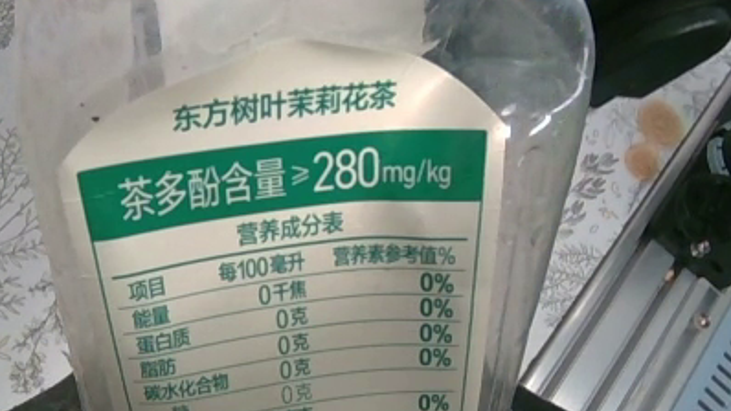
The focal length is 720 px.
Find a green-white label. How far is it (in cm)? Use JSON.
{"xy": [283, 213], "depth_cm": 7.2}
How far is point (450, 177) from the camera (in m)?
0.072
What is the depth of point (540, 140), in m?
0.074
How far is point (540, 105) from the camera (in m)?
0.073
